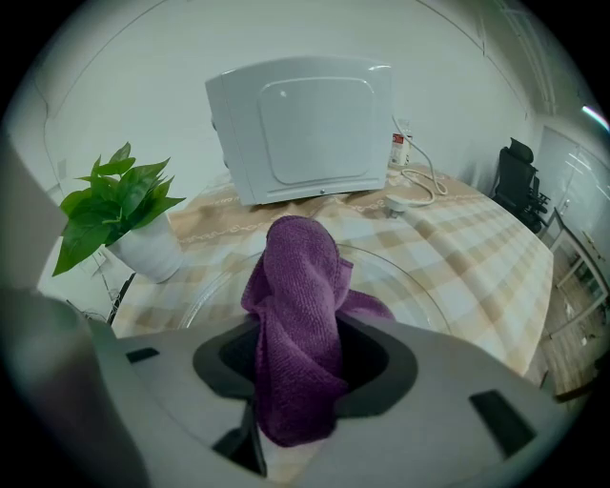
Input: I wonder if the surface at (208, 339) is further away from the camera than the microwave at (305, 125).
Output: Nope.
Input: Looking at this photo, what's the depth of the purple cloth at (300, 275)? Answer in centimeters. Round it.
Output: 8 cm or so.
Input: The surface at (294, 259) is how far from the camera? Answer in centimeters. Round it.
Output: Its depth is about 9 cm.
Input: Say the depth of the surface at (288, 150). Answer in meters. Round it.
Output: 0.21 m.
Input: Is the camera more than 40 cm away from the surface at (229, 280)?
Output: Nope.
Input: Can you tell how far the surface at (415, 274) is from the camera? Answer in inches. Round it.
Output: Close to 5 in.
